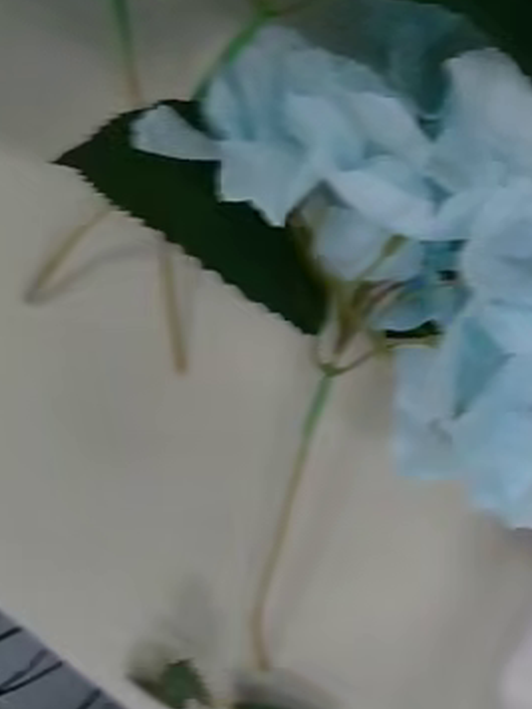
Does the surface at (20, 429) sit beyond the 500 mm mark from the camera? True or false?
false
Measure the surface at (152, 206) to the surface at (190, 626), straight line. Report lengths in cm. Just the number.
24.9
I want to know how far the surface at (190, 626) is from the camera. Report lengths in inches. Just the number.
15.5
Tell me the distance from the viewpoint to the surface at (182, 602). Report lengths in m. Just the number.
0.392
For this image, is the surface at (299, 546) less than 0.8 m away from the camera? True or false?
true
